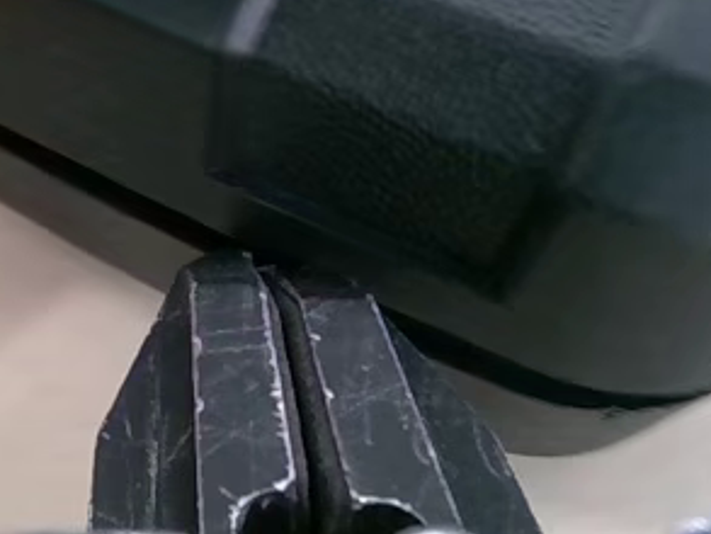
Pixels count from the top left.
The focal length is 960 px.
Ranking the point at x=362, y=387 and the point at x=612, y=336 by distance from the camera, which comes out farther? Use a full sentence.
When the point at x=362, y=387 and the point at x=612, y=336 are compared by camera distance, the farther is the point at x=612, y=336.
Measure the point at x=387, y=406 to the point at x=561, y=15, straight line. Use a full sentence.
Measured in 3D, the distance from the point at x=387, y=406 to the point at x=561, y=15 is 1.4in.
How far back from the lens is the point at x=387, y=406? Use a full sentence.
The camera's distance to the point at x=387, y=406 comes out to 2.7in.
